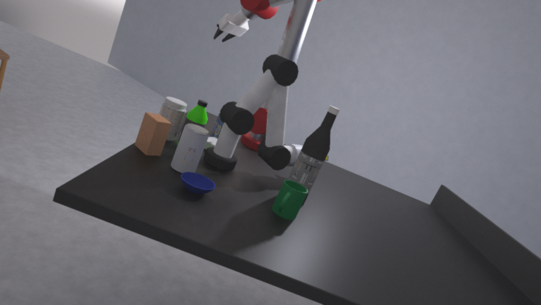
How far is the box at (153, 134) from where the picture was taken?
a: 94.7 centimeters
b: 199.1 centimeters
a
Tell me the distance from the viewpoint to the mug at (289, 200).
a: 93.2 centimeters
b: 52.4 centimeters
a
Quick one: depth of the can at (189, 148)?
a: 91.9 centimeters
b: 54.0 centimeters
a
